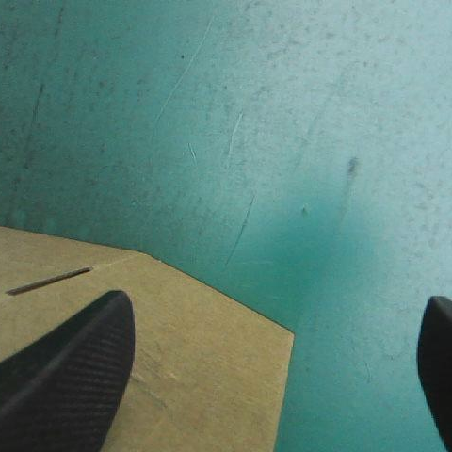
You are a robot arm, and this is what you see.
- What is the distance that the fingertips are from the teal-green cover located at 367,141, in centimeters? Digits only.
= 16.8
